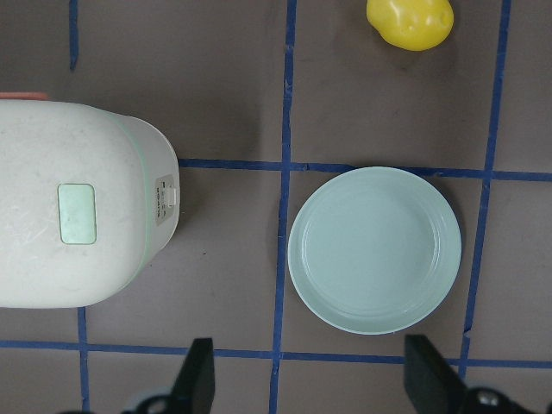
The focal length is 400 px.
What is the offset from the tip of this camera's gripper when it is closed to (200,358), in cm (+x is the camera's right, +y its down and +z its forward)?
(-3.8, -0.8, -2.6)

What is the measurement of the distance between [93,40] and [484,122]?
45.6 centimetres

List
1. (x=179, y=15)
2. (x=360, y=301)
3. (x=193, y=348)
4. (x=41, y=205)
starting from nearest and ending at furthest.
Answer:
(x=193, y=348)
(x=41, y=205)
(x=179, y=15)
(x=360, y=301)

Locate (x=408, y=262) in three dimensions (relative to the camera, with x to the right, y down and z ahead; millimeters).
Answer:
(153, 70, 480)

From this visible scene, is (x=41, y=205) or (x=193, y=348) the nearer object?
(x=193, y=348)

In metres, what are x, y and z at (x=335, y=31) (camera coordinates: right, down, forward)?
(0.060, -0.193, 0.446)

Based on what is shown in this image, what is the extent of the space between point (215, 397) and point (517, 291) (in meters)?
0.40

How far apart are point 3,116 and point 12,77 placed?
0.22 metres

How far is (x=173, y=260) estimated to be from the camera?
1.606ft

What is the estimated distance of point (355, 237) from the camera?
47.5 centimetres

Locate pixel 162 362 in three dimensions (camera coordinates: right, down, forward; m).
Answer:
(-0.153, 0.204, 0.512)

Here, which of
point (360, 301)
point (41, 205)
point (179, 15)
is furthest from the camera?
point (360, 301)

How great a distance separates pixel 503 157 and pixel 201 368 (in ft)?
1.50

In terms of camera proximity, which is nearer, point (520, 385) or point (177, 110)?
point (177, 110)

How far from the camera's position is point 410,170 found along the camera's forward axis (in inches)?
18.50

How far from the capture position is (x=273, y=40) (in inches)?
17.62

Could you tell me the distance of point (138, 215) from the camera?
312 mm

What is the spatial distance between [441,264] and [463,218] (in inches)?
2.42

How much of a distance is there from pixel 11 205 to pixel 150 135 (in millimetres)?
135

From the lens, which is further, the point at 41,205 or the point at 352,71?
the point at 352,71

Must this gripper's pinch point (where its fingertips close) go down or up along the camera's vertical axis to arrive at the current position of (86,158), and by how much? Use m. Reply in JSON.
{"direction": "up", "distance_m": 0.093}

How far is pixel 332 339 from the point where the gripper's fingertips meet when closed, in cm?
36.7

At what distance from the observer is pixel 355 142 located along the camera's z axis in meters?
0.47

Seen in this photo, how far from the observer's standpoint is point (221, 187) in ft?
1.56

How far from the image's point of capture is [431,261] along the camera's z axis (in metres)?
0.48

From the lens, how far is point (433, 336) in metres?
0.50

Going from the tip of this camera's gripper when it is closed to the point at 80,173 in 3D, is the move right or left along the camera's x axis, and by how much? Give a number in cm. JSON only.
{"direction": "left", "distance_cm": 15.7}
